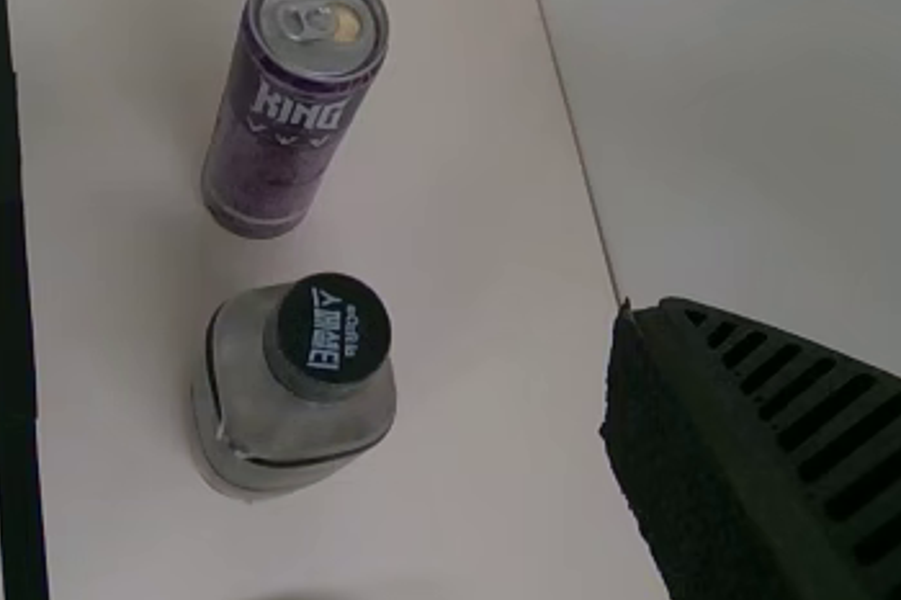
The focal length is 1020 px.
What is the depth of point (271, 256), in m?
0.51
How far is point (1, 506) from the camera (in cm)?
43.7
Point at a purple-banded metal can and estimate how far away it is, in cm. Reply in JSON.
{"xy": [310, 55], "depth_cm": 37.7}
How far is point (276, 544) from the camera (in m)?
0.46
